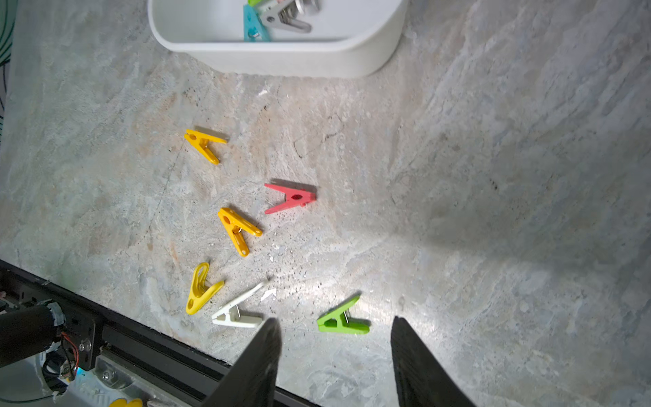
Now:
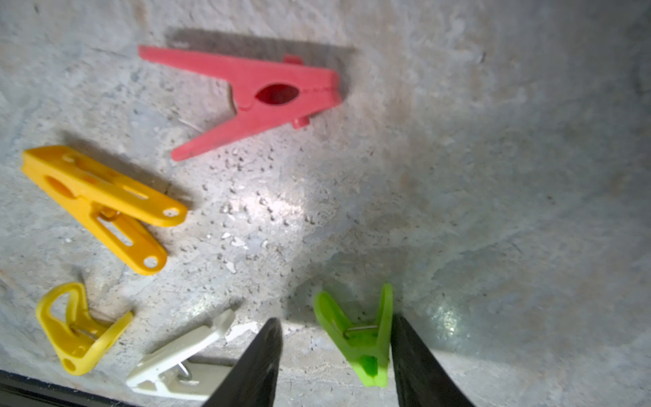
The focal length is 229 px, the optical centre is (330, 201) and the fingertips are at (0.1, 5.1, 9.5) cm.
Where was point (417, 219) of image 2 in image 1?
[339, 240]
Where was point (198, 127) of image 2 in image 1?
[273, 205]
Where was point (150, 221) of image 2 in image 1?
[250, 234]
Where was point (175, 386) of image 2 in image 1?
[234, 320]
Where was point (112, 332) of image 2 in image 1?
[210, 292]
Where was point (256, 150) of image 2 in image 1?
[289, 213]
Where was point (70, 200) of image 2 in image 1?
[228, 224]
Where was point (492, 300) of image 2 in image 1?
[368, 278]
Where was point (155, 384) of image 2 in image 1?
[226, 315]
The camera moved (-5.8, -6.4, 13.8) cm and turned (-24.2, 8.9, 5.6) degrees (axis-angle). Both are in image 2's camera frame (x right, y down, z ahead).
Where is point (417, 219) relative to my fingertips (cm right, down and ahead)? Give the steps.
Same point in image 1: (339, 240)
Lens distortion: small
Corrected for the turn = (339, 240) rotated by (24.2, -8.9, -5.6) degrees = (302, 142)
Parallax in x = 302 - 417 = -115 px
Pixels from centre = 302 - 330 = -28 px
Depth = (focal length * move right - pixels from centre * move ahead) / parallax = (229 * (-5.8) - (-28) * 13.8) / (-115) = (-1328.2 - (-386.4)) / (-115) = -941.8 / (-115) = 8.2 cm
Right of the camera = (x - centre x) * depth / focal length = (417 - 330) * 8.2 / 229 = 3.1 cm
Down from the camera = (y - centre y) * depth / focal length = (219 - 201) * 8.2 / 229 = 0.6 cm
From the fingertips = (right, down, depth) - fingertips = (3.1, 0.6, 8.2) - (0.1, 5.1, 9.5) = (3.0, -4.5, -1.3) cm
Between the fingers? no
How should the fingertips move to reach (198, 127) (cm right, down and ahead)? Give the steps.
Same point in image 1: (273, 205)
Lens distortion: small, but non-square pixels can throw off triangulation
Depth ≈ 7.9 cm
Right of the camera ≈ -4.6 cm
Down from the camera ≈ -2.4 cm
From the fingertips = (right, down, depth) - fingertips = (-4.6, -2.4, 7.9) - (0.1, 5.1, 9.5) = (-4.7, -7.5, -1.6) cm
Between the fingers? no
